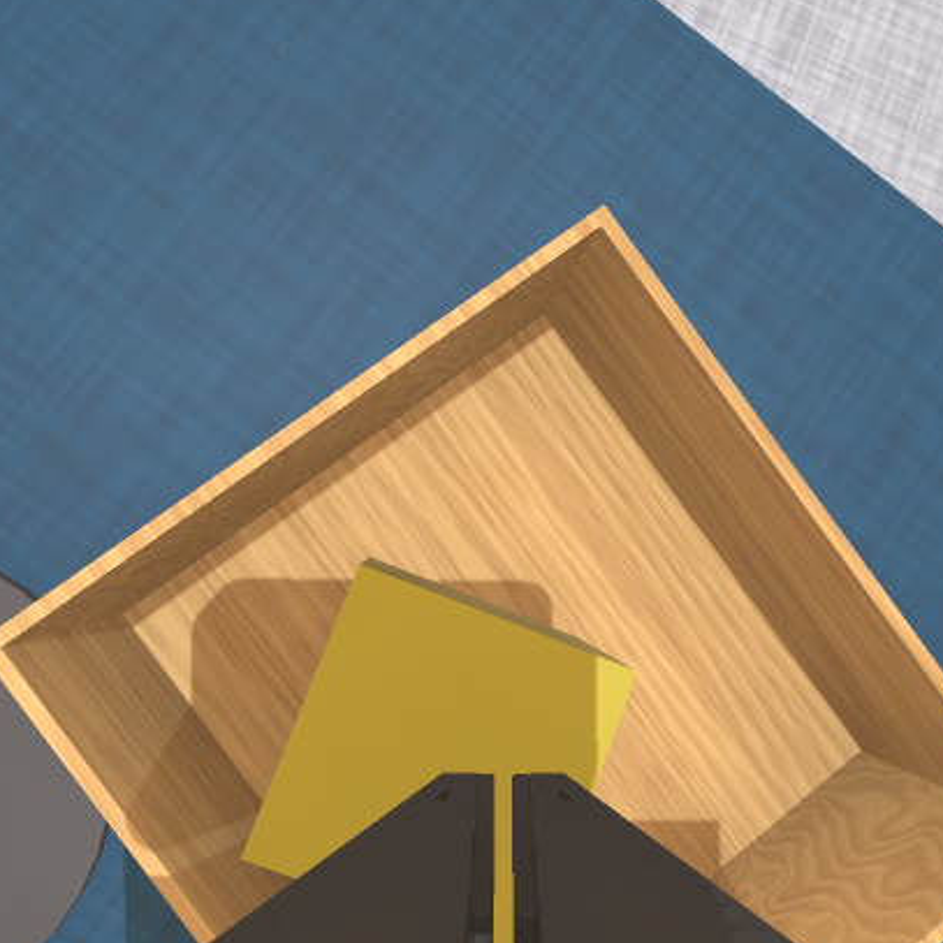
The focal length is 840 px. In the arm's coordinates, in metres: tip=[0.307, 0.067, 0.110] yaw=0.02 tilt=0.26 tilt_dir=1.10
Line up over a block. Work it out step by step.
Block: pixel (432, 714)
Spot straight below the gripper: (482, 757)
Error right in the image: about -0.009 m
Error up in the image: about 0.007 m
Image right, in the arm's axes = (cos(yaw), sin(yaw)) = (cos(0.02), sin(0.02)) = (1.000, 0.020)
Image up, in the arm's axes = (-sin(yaw), cos(yaw)) = (-0.020, 1.000)
Move = error right * image right + error up * image up = -0.009 * (1.000, 0.020) + 0.007 * (-0.020, 1.000) = (-0.009, 0.007) m
Target = tip + move = (0.307, 0.067) + (-0.009, 0.007) = (0.298, 0.074) m
Length of the move = sqrt((-0.009)^2 + 0.007^2) = 0.011 m
Lined up before moving (within 0.02 m)? 0.011 < 0.02, so yes
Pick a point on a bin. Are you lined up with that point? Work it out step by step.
Bin: pixel (587, 538)
Spot straight below the gripper: (482, 757)
Error right in the image: about 0.030 m
Error up in the image: about 0.037 m
Image right, in the arm's axes = (cos(yaw), sin(yaw)) = (cos(0.02), sin(0.02)) = (1.000, 0.020)
Image up, in the arm's axes = (-sin(yaw), cos(yaw)) = (-0.020, 1.000)
Move = error right * image right + error up * image up = 0.030 * (1.000, 0.020) + 0.037 * (-0.020, 1.000) = (0.029, 0.038) m
Target = tip + move = (0.307, 0.067) + (0.029, 0.038) = (0.336, 0.105) m
Length of the move = sqrt(0.029^2 + 0.038^2) = 0.048 m
Lined up (within 0.02 m)? 0.048 >= 0.02, so no
